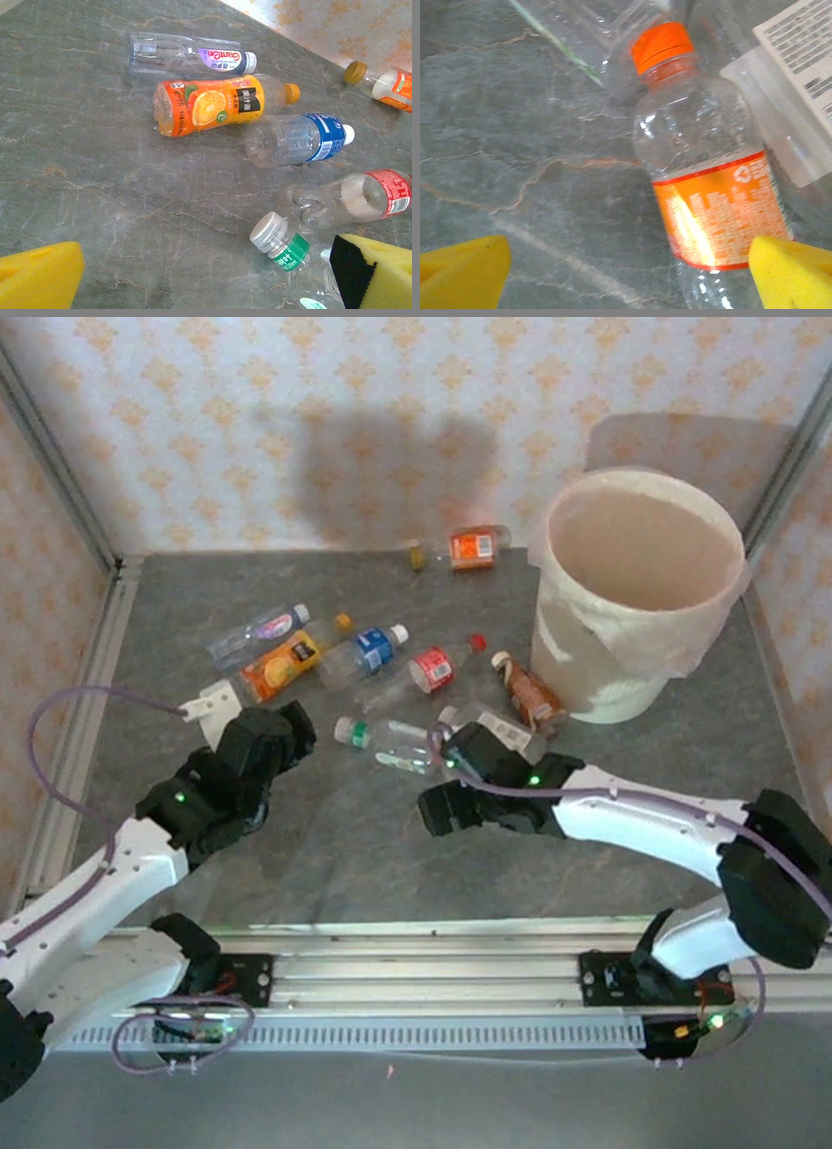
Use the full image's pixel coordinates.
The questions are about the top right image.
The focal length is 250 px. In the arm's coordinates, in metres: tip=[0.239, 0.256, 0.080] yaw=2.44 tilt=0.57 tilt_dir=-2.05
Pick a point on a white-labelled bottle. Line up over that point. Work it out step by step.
White-labelled bottle: pixel (799, 96)
Spot straight below the gripper: (643, 218)
Gap right in the image ~ 0.071 m
Gap up in the image ~ 0.060 m
Image right, in the arm's axes = (cos(yaw), sin(yaw)) = (cos(2.44), sin(2.44)) = (-0.764, 0.645)
Image up, in the arm's axes = (-sin(yaw), cos(yaw)) = (-0.645, -0.764)
Move = gap right * image right + gap up * image up = 0.071 * (-0.764, 0.645) + 0.060 * (-0.645, -0.764) = (-0.093, 0.000) m
Target = tip + move = (0.239, 0.256) + (-0.093, 0.000) = (0.146, 0.256) m
Distance to move = sqrt((-0.093)**2 + 0.000**2) = 0.093 m
Lined up already (within 0.02 m)? 0.093 >= 0.02, so no
